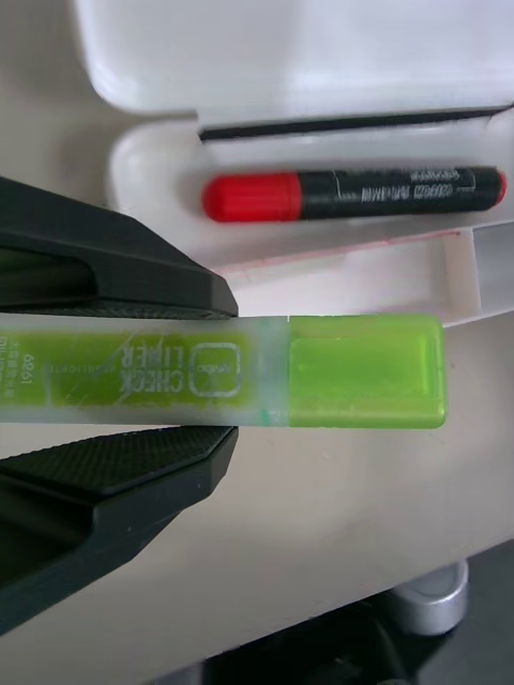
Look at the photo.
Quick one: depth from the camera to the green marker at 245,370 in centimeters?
9.3

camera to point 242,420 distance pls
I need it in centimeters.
9.4

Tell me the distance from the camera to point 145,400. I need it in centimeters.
9.3

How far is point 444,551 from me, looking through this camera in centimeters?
19.5

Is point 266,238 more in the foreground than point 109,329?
No.

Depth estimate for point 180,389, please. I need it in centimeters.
9.3

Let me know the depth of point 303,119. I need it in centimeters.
14.3

